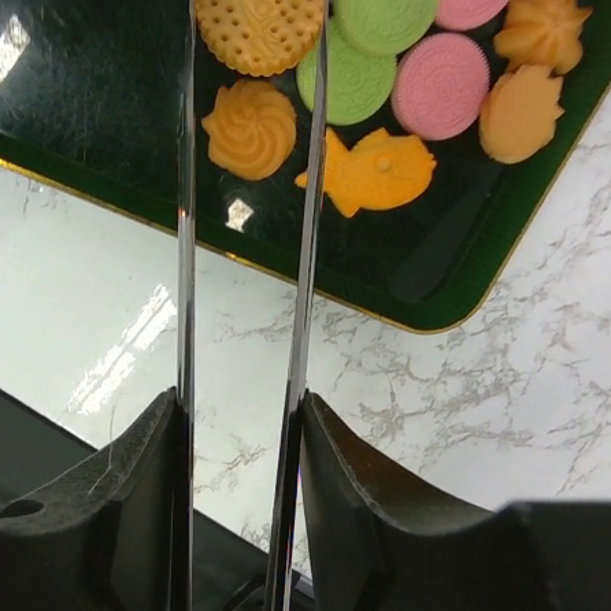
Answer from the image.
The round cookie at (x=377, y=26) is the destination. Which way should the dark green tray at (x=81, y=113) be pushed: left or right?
right
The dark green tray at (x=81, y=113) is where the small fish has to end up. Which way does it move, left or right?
left
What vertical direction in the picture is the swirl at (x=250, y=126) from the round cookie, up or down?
down
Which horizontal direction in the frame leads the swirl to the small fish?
right
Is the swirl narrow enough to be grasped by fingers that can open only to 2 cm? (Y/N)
N
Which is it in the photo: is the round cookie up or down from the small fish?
up
